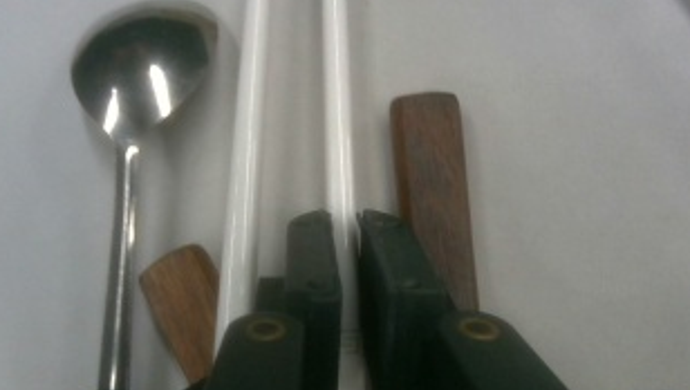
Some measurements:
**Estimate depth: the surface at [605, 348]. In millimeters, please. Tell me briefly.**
In camera coordinates, the surface at [605, 348] has a depth of 110 millimeters.

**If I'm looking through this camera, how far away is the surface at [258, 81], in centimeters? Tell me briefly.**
The z-distance from the camera to the surface at [258, 81] is 12.9 centimeters.

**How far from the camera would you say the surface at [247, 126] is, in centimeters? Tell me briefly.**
Relative to the camera, the surface at [247, 126] sits at a depth of 12.5 centimeters.

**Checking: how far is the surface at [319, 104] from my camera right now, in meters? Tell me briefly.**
The surface at [319, 104] lies at roughly 0.127 meters from the camera.

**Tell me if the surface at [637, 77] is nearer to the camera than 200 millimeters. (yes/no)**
yes

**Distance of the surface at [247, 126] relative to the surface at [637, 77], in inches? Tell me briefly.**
The surface at [247, 126] lies at a distance from the surface at [637, 77] of about 3.9 inches.

